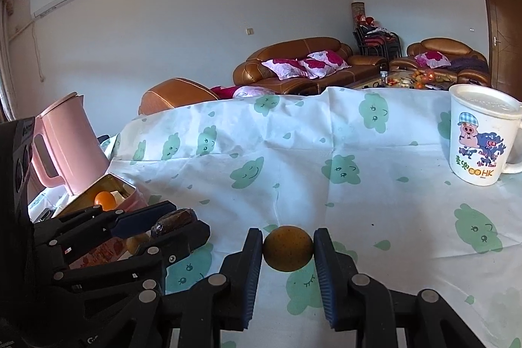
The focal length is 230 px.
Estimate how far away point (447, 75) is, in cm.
185.7
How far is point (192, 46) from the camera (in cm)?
219.2
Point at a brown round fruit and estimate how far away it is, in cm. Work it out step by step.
Location: (288, 246)
Edges: (287, 225), (287, 271)
Size in the image = 271 − 225 = 46 px
Real size ≈ 2.4 cm
Depth = focal length × real size / size in the image = 230 × 2.4 / 46 = 12.0 cm
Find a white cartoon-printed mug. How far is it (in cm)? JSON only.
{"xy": [473, 125], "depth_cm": 17.5}
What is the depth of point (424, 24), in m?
2.827
